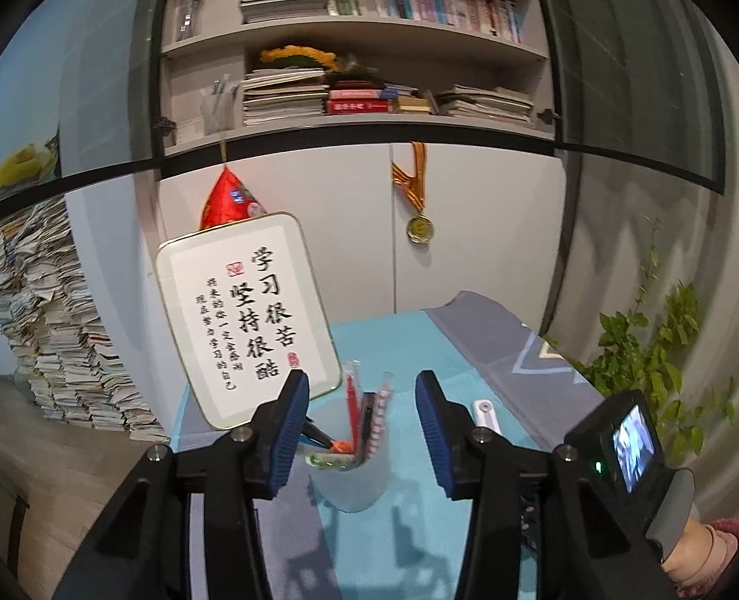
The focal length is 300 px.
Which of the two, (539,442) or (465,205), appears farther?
(465,205)

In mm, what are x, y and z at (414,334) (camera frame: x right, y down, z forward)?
(76, 57, 491)

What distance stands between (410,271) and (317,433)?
548mm

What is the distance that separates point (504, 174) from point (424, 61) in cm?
46.8

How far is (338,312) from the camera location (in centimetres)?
72.6

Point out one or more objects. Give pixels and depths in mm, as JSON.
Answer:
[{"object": "hanging medal", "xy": [420, 227], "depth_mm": 653}, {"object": "frosted pen cup", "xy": [350, 485], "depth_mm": 201}, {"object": "framed calligraphy board", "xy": [249, 316], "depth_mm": 336}]

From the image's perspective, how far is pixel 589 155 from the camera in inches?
24.47

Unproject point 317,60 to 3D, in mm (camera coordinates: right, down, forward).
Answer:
(-123, -577, 532)

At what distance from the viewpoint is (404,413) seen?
0.35 metres

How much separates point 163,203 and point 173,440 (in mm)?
493

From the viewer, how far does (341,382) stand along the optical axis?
1.284 ft

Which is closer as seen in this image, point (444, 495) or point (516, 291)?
point (444, 495)

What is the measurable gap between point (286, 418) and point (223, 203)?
19.76 inches

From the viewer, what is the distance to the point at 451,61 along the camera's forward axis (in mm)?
704

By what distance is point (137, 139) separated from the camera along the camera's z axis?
396 mm

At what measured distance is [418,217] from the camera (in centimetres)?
64.5

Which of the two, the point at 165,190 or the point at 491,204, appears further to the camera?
the point at 491,204

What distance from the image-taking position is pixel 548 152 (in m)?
0.66
